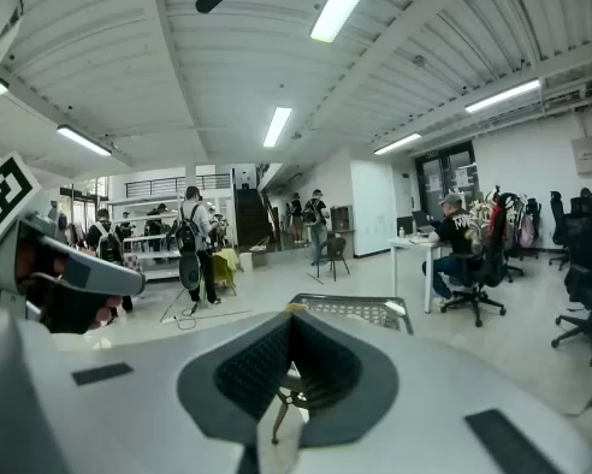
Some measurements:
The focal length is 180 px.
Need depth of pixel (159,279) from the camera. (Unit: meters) 3.50
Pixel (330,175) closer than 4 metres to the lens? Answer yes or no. No.
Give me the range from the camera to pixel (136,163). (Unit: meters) 3.28
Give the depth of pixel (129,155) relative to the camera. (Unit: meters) 2.95
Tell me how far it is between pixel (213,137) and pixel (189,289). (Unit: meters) 2.82
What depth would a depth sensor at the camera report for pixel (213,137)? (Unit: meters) 3.10
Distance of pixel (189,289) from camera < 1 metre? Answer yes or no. No.
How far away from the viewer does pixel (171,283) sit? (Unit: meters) 3.31
